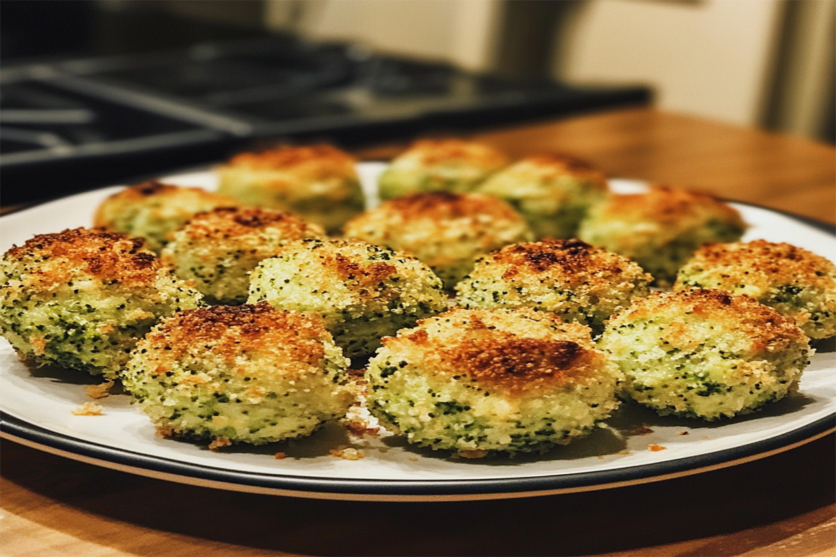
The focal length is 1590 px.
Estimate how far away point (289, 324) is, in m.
0.32
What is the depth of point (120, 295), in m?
0.33
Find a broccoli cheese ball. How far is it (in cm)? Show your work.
Pixel: (492, 381)
Opposite edges: (369, 383), (618, 378)
Apparent size = √((618 - 369)² + (383 - 378)²) = 249 px
Physical size ≈ 4.7 cm
Depth = focal length × physical size / apparent size = 1590 × 4.7 / 249 = 30.0 cm
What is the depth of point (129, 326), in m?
0.33
